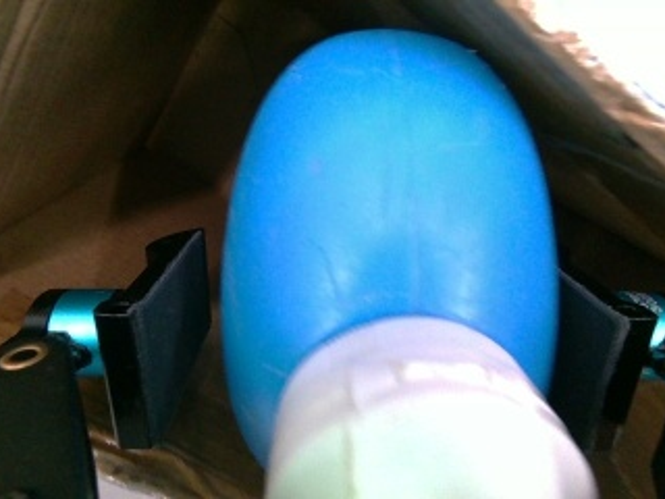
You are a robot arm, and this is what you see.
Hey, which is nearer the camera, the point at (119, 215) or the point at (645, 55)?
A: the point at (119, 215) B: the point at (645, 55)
A
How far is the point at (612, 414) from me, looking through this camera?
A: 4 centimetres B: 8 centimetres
B
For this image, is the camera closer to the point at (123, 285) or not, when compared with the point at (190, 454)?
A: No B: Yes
A
